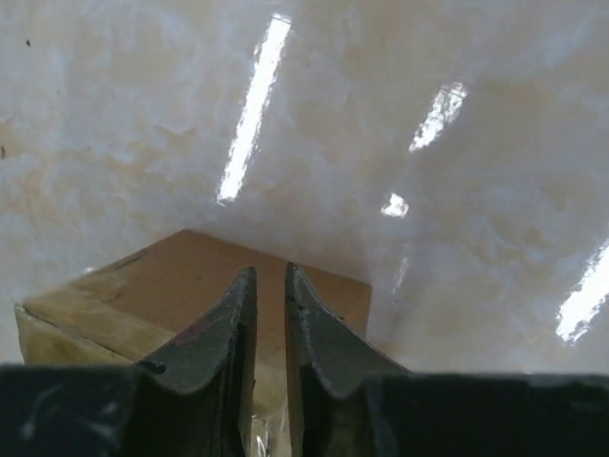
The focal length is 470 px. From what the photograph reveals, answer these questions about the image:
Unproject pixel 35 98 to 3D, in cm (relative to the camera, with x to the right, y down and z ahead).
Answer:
(-16.9, -8.2, 28.5)

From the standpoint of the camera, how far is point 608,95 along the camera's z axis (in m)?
0.167

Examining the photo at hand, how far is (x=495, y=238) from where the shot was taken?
19.8 centimetres

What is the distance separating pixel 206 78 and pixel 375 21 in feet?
0.288

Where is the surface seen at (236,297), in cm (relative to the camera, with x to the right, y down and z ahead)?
(-1.6, 1.6, 11.4)

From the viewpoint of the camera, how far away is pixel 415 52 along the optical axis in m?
0.188

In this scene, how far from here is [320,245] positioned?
23.2cm

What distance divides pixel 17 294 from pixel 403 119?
1.055 feet

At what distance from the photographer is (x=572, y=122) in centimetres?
17.4

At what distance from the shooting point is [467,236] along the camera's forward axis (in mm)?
202

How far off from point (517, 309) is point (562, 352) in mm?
25

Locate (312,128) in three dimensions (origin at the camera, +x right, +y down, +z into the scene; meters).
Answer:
(0.004, -0.046, 0.216)

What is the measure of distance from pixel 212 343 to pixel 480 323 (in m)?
0.157

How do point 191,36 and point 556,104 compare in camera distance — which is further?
point 191,36

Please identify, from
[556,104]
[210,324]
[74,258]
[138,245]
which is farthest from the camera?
[74,258]

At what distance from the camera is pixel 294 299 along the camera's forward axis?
11.3 cm

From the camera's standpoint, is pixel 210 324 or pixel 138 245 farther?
pixel 138 245

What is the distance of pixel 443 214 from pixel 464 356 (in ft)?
0.221

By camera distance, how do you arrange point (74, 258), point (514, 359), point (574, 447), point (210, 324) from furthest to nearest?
1. point (74, 258)
2. point (514, 359)
3. point (210, 324)
4. point (574, 447)

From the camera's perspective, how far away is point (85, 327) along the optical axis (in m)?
0.172

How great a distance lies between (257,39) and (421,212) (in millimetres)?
108

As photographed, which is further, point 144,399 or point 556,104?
point 556,104

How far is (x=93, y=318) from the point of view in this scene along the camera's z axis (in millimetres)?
177
